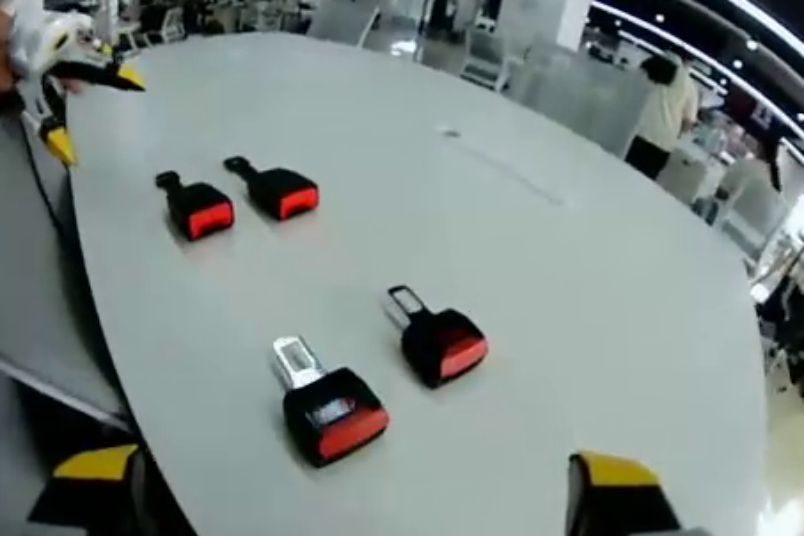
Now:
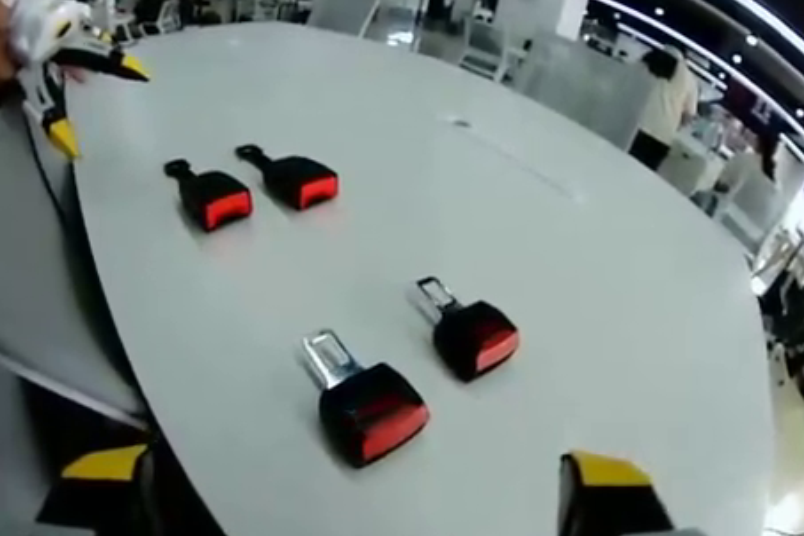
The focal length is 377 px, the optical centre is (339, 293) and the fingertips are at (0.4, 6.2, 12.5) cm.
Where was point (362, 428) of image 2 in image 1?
[320, 430]
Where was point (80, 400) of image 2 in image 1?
[71, 402]
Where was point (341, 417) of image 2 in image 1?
[302, 419]
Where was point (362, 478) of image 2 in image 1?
[323, 479]
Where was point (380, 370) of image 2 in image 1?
[342, 373]
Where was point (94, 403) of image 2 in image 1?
[83, 406]
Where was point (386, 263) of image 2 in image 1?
[364, 272]
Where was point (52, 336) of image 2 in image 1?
[43, 340]
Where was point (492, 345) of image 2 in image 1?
[458, 351]
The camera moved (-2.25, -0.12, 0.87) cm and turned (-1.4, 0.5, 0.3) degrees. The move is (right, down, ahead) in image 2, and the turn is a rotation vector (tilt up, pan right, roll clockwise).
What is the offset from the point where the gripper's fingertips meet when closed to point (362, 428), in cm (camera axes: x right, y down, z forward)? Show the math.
In image 1: (320, 430)
Lens distortion: small
Corrected for the turn = (320, 430) rotated by (1.4, -0.5, -0.3) degrees = (318, 420)
Disparity in x = 318 − 362 = -44 px
Pixels from centre = 318 − 339 = -21 px
Depth = (focal length × move right − pixels from centre × move ahead) / disparity = (377 × (-2.25) − (-21) × 0.87) / (-44) = (-848.25 − (-18.27)) / (-44) = -829.98 / (-44) = 18.9 cm
Right of the camera ≈ 1.2 cm
Down from the camera ≈ 7.1 cm
From the fingertips = (right, down, depth) − fingertips = (1.2, 7.1, 18.9) − (0.4, 6.2, 12.5) = (0.8, 0.9, 6.4) cm
Between the fingers? no
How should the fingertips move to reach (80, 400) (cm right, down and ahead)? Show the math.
In image 1: (71, 402)
Lens distortion: too large to triangulate
Depth ≈ 16.7 cm
Right of the camera ≈ -14.3 cm
Down from the camera ≈ 5.9 cm
From the fingertips = (right, down, depth) − fingertips = (-14.3, 5.9, 16.7) − (0.4, 6.2, 12.5) = (-14.7, -0.3, 4.2) cm
Between the fingers? no
